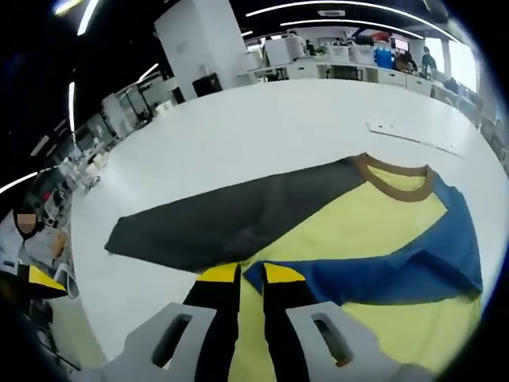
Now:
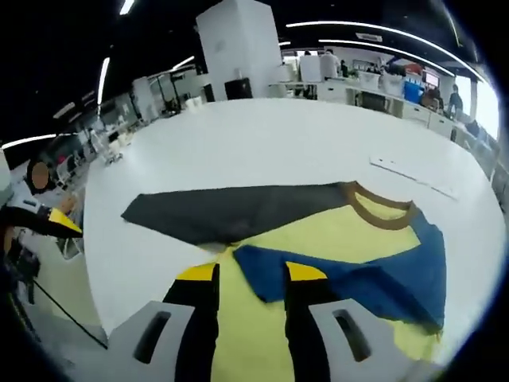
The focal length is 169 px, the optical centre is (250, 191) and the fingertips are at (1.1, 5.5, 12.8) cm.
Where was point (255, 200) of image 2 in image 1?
[255, 197]
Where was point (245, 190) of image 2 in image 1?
[239, 188]
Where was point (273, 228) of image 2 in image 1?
[288, 228]
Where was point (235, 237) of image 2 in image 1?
[242, 251]
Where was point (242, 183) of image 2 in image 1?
[233, 180]
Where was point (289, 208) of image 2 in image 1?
[301, 199]
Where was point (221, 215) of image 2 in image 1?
[216, 224]
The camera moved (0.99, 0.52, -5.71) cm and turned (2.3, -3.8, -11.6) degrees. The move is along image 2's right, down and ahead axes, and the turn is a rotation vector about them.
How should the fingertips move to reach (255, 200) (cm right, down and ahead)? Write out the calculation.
Same point in image 1: (255, 197)
Lens distortion: small
Corrected for the turn = (255, 197) rotated by (-2.3, 3.8, 11.6) degrees = (264, 206)
Disparity in x = 264 - 255 = 9 px, too small to triangulate
Depth ≈ 27.7 cm
Right of the camera = (x - centre x) × depth / focal length = (255 - 250) × 27.7 / 169 = 0.8 cm
Down from the camera = (y - centre y) × depth / focal length = (200 - 191) × 27.7 / 169 = 1.5 cm
From the fingertips = (right, down, depth) - fingertips = (0.8, 1.5, 27.7) - (1.1, 5.5, 12.8) = (-0.3, -4.0, 14.9) cm
Would closing now pinch that exact spot? no
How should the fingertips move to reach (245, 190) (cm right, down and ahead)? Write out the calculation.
Same point in image 1: (239, 188)
Lens distortion: small
Corrected for the turn = (239, 188) rotated by (-2.3, 3.8, 11.6) degrees = (250, 194)
Disparity in x = 250 - 245 = 5 px, too small to triangulate
Depth ≈ 30.1 cm
Right of the camera = (x - centre x) × depth / focal length = (245 - 250) × 30.1 / 169 = -0.9 cm
Down from the camera = (y - centre y) × depth / focal length = (190 - 191) × 30.1 / 169 = -0.2 cm
From the fingertips = (right, down, depth) - fingertips = (-0.9, -0.2, 30.1) - (1.1, 5.5, 12.8) = (-2.0, -5.7, 17.3) cm
Would closing now pinch that exact spot? no
